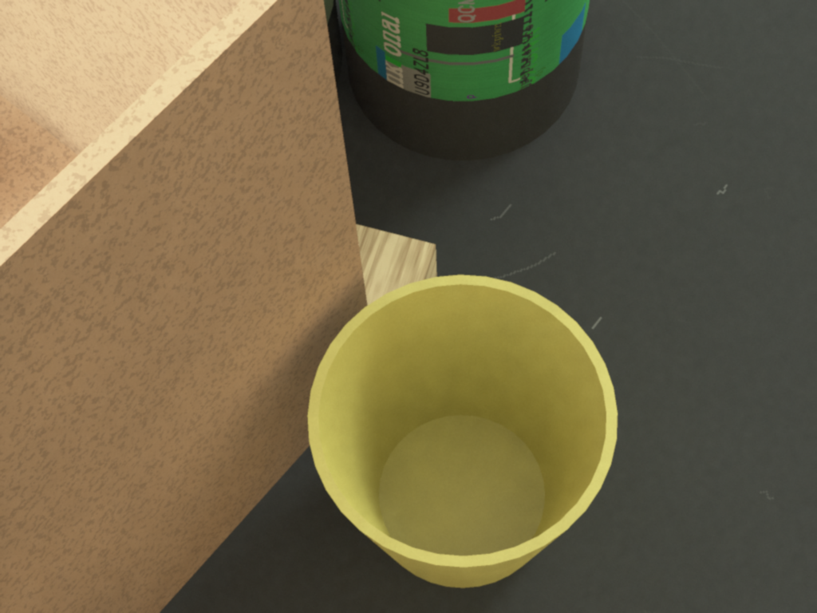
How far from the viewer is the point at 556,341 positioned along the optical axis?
0.409 m

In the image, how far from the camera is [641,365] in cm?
47.9

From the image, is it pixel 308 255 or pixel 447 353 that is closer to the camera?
pixel 308 255

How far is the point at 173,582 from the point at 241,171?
18.1cm

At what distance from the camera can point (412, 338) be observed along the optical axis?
1.395 feet

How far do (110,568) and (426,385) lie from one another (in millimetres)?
116

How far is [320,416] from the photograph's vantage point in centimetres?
39.3

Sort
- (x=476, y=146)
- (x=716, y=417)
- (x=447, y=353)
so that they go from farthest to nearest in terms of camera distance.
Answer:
(x=476, y=146)
(x=716, y=417)
(x=447, y=353)

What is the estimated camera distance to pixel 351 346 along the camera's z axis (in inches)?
15.95

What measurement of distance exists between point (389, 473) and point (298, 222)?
0.135 m

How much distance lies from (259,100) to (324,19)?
0.072 ft

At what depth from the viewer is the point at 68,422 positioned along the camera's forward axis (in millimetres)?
316

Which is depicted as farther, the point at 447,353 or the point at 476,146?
the point at 476,146

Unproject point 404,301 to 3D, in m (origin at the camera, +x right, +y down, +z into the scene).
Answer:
(-0.001, -0.002, 0.408)

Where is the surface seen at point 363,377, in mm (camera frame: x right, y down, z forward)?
(-13, 21, 421)

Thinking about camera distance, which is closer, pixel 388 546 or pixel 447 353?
pixel 388 546

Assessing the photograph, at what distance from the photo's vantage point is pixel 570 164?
0.512 m

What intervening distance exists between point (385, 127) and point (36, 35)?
0.134m

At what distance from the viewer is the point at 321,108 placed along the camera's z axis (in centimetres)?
32.3

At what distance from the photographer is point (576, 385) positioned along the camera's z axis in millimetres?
411

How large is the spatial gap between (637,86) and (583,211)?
5.7cm

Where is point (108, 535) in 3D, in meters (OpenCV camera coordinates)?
(-0.080, 0.061, 0.376)

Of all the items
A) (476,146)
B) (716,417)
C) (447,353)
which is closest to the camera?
(447,353)
